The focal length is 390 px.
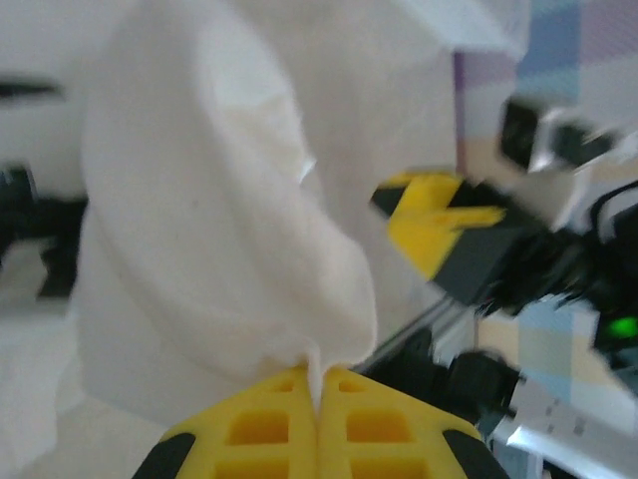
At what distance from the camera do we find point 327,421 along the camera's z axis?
0.07 meters

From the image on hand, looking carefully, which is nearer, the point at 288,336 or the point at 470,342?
the point at 288,336

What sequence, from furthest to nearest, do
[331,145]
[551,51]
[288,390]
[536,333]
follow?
1. [536,333]
2. [551,51]
3. [331,145]
4. [288,390]

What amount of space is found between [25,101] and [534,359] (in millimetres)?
808

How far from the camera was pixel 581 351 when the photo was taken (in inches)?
25.86

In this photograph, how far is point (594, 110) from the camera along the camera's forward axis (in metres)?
0.58

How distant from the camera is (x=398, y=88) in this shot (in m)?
0.50

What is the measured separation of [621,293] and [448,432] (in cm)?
26.7

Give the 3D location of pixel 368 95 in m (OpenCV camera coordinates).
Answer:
(0.064, -0.169, 0.455)

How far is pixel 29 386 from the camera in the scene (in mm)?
220

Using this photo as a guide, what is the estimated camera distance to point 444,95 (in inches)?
23.82

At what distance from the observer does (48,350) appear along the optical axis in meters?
0.23

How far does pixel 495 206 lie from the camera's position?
0.25m

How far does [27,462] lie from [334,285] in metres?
0.24

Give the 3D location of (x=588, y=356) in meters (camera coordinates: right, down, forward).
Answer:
(0.463, 0.195, 0.651)

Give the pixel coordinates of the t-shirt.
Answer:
(229, 200)

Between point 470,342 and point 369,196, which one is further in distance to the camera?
point 470,342

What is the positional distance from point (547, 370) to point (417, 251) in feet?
2.11
